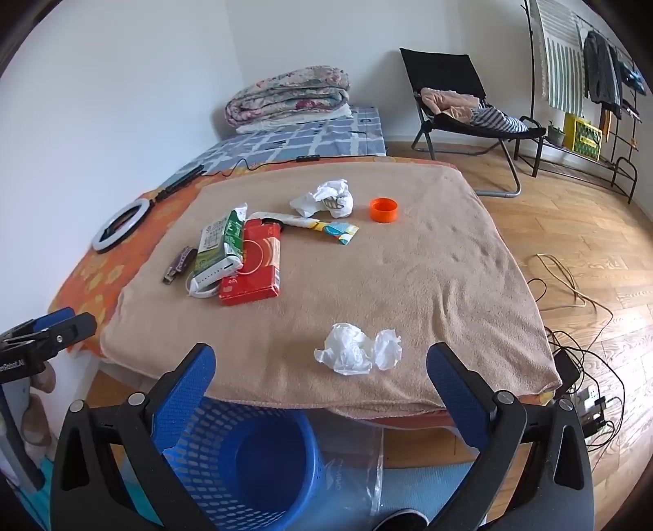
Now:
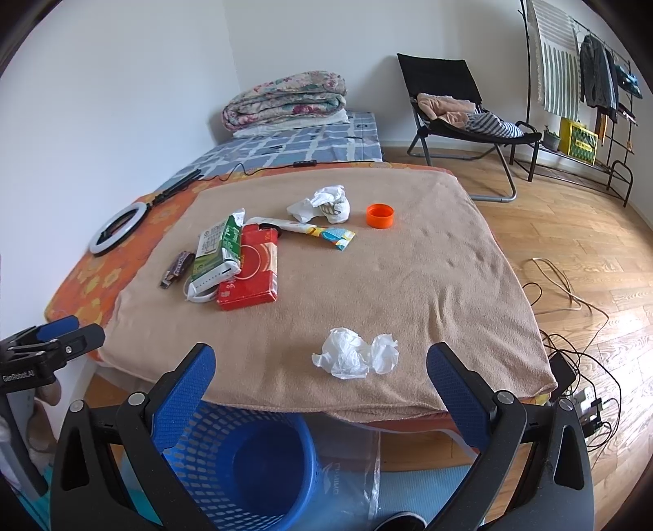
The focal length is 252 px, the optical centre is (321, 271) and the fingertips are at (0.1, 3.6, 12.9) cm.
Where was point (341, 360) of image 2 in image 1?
[344, 356]
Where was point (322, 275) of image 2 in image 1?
[325, 268]
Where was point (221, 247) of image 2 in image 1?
[223, 242]
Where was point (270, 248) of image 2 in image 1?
[273, 243]
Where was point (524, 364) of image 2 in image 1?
[529, 360]
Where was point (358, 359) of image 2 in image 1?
[361, 354]
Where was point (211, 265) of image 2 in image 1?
[213, 260]
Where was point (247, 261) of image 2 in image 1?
[249, 256]
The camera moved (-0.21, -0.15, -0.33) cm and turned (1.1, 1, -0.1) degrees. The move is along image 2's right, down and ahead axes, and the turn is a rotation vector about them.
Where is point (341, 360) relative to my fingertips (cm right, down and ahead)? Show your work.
Match in image 1: (344, 356)
Lens distortion: small
With the camera's turn undone = (344, 356) rotated by (-1.1, -1, 0.1) degrees = (340, 361)
Disparity in x = 340 - 341 = -1 px, too small to triangulate
Depth by eye: about 21.4 cm
Right of the camera: about 1.8 cm
Down from the camera: about 7.9 cm
From the fingertips = (right, down, depth) - fingertips = (1.8, 7.9, 21.4) - (0.1, 3.6, 12.9) = (1.7, 4.3, 8.5) cm
Between the fingers? no
